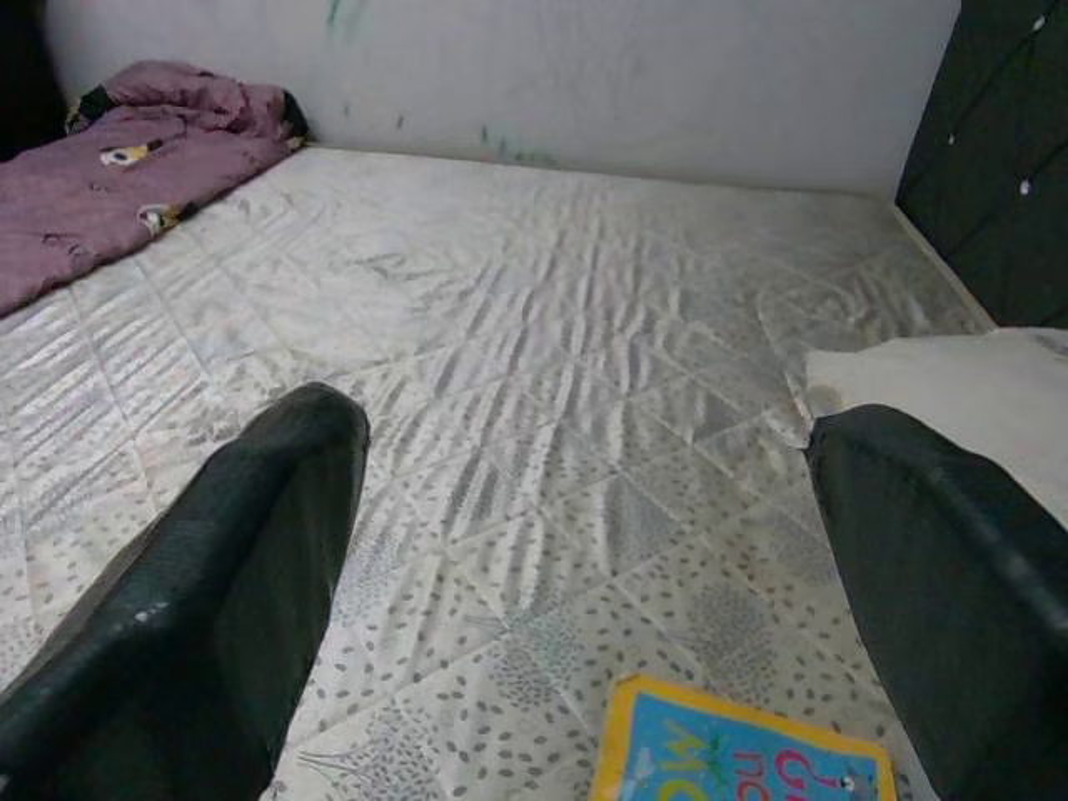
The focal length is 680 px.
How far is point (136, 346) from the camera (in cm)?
84.4
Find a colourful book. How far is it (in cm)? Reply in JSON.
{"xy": [741, 748], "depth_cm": 46.3}
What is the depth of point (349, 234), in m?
1.137
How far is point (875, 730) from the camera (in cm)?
48.5
